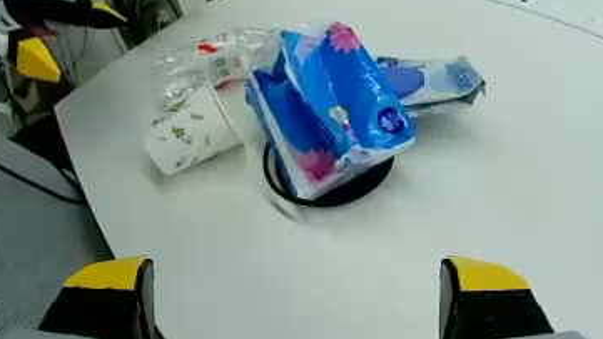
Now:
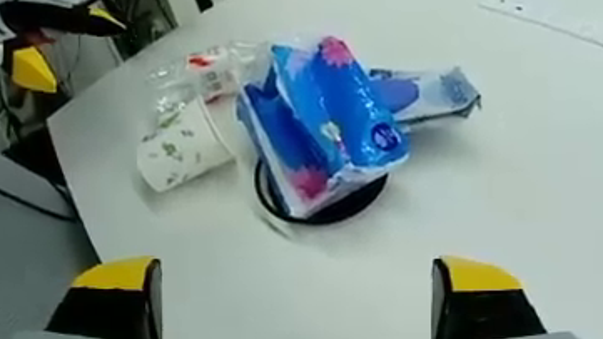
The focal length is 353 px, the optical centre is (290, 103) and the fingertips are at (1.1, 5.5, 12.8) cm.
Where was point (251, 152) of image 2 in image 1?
[259, 136]
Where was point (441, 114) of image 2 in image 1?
[447, 100]
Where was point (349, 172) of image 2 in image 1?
[357, 154]
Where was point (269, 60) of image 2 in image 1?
[278, 46]
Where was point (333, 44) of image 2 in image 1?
[341, 30]
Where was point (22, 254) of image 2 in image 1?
[29, 238]
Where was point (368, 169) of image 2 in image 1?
[374, 151]
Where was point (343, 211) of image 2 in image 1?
[350, 193]
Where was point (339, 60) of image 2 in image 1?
[347, 47]
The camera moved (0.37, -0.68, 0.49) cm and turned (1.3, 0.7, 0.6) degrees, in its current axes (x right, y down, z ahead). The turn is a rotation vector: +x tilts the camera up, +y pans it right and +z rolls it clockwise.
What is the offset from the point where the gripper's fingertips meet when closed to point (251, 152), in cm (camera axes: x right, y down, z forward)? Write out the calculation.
Match in image 1: (259, 136)
Lens distortion: small
With the camera's turn undone = (259, 136) rotated by (-1.3, -0.7, -0.6) degrees = (255, 144)
Shift in y = 144 − 152 = -8 px, too small to triangulate
Estimated depth ≈ 34.3 cm
Right of the camera = (x − centre x) × depth / focal length = (251 − 290) × 34.3 / 353 = -3.8 cm
Down from the camera = (y − centre y) × depth / focal length = (152 − 103) × 34.3 / 353 = 4.8 cm
Offset = (right, down, depth) − fingertips = (-3.8, 4.8, 34.3) − (1.1, 5.5, 12.8) = (-4.9, -0.7, 21.5) cm
Would closing now pinch that exact spot? no
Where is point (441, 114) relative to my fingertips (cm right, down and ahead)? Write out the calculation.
Match in image 1: (447, 100)
Lens distortion: small
With the camera's turn undone = (447, 100) rotated by (-1.3, -0.7, -0.6) degrees = (442, 106)
Shift in y = 106 − 114 = -8 px, too small to triangulate
Estimated depth ≈ 26.9 cm
Right of the camera ≈ 12.4 cm
Down from the camera ≈ 0.9 cm
Offset = (right, down, depth) − fingertips = (12.4, 0.9, 26.9) − (1.1, 5.5, 12.8) = (11.3, -4.6, 14.1) cm
Would closing now pinch that exact spot? no
